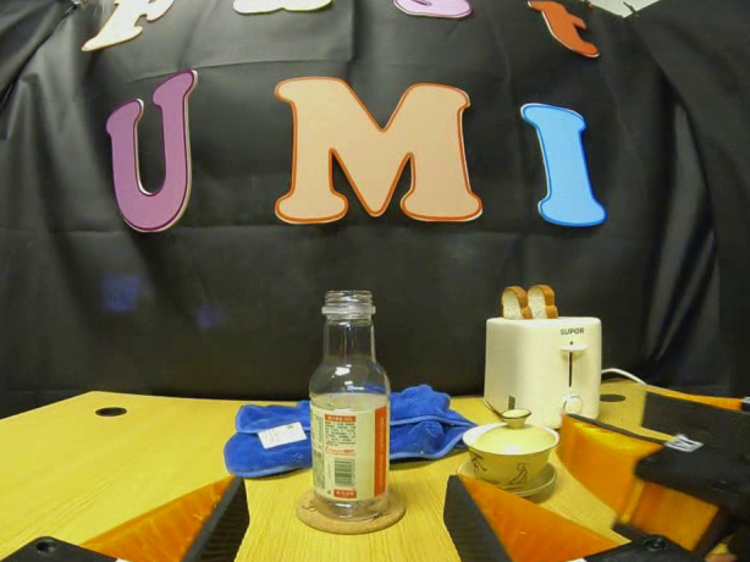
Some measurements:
Seen from the camera, which direction should I sweep my arm to get from the white toaster at pixel <540, 351> over to the bottle at pixel <351, 387>: left or right?

left

To spot the white toaster at pixel <540, 351> near the end of an edge-to-edge sweep of the photo, should the sweep begin at the left or right edge?

left

